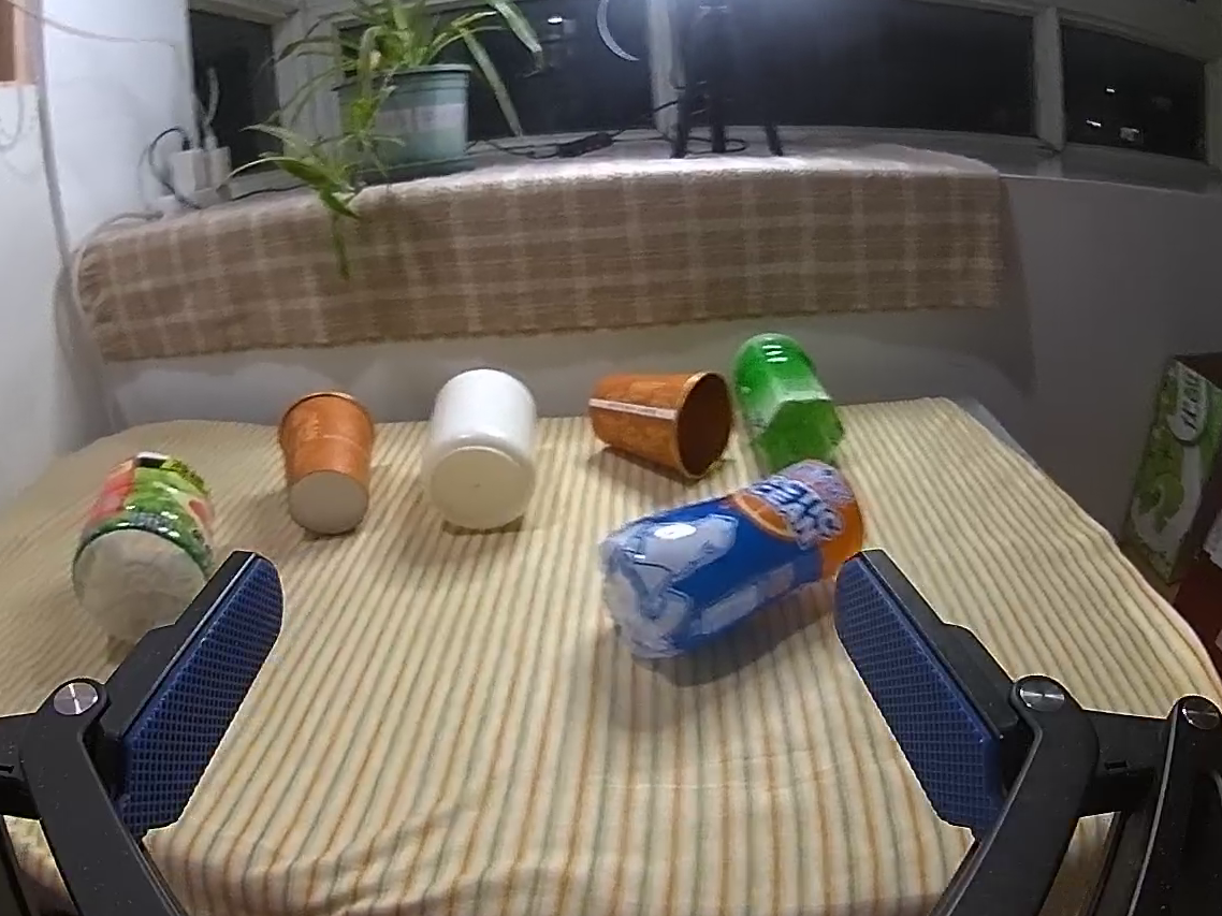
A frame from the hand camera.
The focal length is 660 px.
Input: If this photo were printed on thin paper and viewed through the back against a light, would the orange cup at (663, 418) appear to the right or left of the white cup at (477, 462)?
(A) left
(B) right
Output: (A) left
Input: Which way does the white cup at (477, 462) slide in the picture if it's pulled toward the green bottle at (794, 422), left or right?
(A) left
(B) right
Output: (B) right
